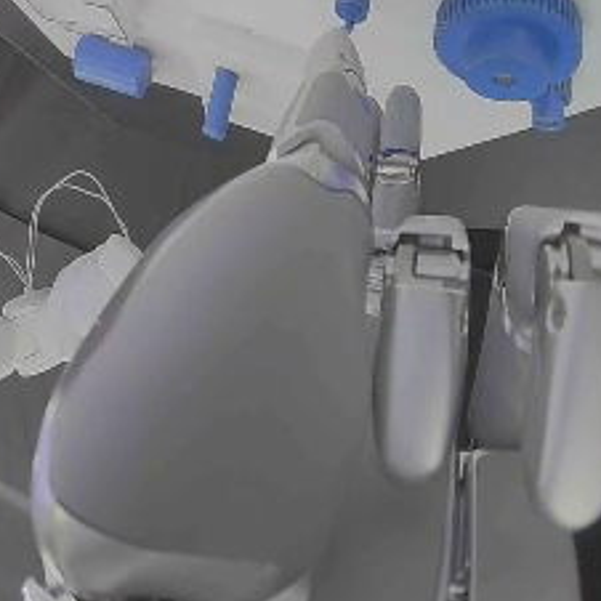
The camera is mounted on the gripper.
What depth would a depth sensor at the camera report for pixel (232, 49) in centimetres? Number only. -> 17.7
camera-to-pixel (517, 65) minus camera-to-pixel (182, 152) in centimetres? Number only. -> -97.0
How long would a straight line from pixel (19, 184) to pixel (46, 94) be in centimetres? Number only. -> 29.1
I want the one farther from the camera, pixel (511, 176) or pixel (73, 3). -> pixel (511, 176)
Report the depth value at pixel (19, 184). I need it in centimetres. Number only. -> 102.4
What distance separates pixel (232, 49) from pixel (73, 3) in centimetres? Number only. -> 9.6
